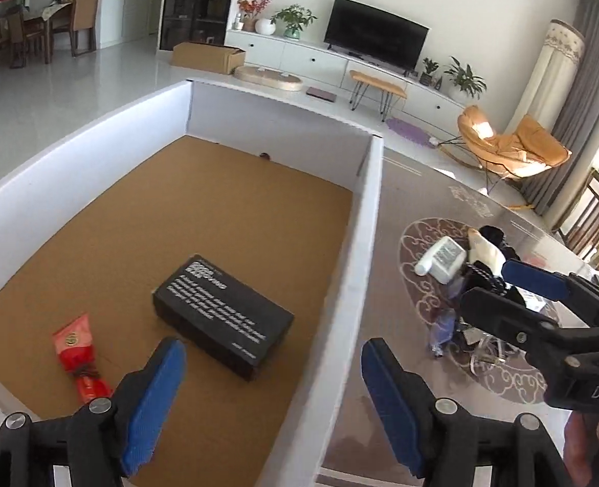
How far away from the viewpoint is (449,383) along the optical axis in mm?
277

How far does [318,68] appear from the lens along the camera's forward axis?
8.416ft

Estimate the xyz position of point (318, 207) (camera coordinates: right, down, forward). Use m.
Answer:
(0.026, -0.048, 0.418)

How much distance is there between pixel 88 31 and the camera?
2686 mm

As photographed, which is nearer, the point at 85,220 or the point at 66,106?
the point at 85,220

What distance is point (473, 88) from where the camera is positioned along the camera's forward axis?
2.345 meters

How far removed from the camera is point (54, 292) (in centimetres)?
22.7

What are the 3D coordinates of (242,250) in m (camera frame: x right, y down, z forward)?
(-0.060, 0.008, 0.329)

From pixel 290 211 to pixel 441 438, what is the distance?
34.8 centimetres

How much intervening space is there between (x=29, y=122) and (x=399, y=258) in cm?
239.0

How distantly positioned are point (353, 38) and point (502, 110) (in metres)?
1.562

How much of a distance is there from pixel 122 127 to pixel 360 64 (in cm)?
269.4

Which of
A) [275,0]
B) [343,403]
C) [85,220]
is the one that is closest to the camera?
[343,403]

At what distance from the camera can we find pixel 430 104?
2508 mm

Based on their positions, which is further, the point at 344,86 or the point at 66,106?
the point at 344,86

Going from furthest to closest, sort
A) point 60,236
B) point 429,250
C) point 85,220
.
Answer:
point 429,250, point 85,220, point 60,236

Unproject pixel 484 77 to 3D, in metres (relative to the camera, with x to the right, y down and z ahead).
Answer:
(1.756, -1.555, 2.276)

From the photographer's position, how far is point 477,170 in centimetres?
229.6

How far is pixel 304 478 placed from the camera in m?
0.110

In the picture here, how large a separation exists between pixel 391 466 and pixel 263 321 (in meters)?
0.166

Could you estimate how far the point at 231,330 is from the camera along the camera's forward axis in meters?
0.226

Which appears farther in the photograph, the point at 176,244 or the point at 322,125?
the point at 322,125

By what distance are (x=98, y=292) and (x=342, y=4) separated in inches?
120.15
